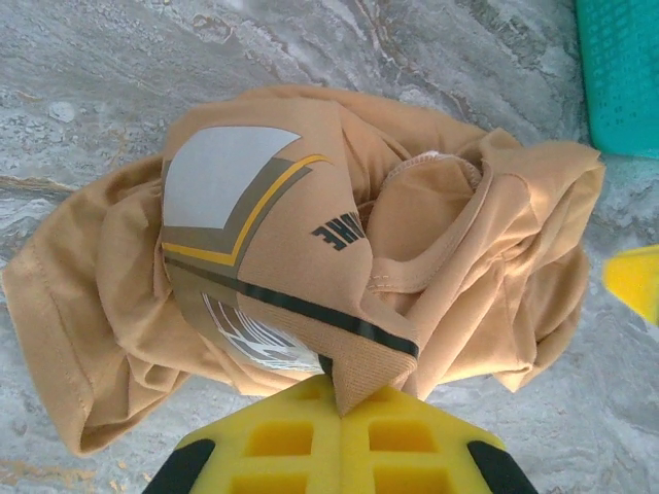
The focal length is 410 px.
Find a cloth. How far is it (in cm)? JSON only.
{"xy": [383, 239], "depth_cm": 19.3}
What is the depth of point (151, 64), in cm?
21.4
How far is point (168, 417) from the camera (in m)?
0.20
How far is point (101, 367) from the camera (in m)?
0.17
